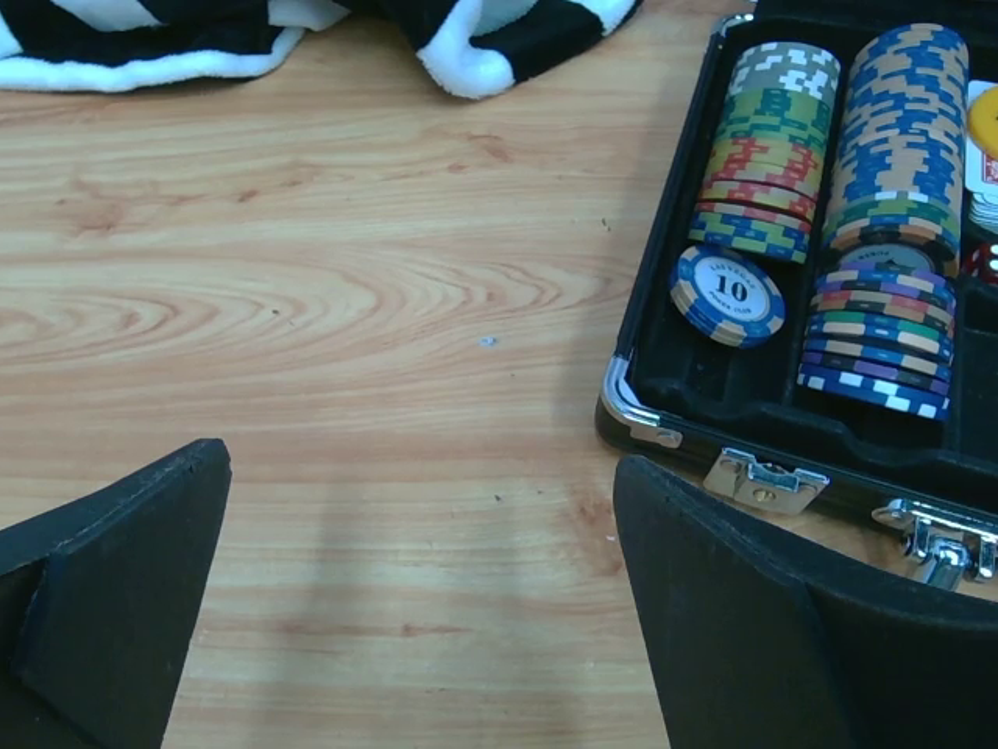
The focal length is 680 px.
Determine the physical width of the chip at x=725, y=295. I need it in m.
0.038 meters
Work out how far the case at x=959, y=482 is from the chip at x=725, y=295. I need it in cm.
8.3 centimeters
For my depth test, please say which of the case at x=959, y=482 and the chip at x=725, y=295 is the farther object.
the chip
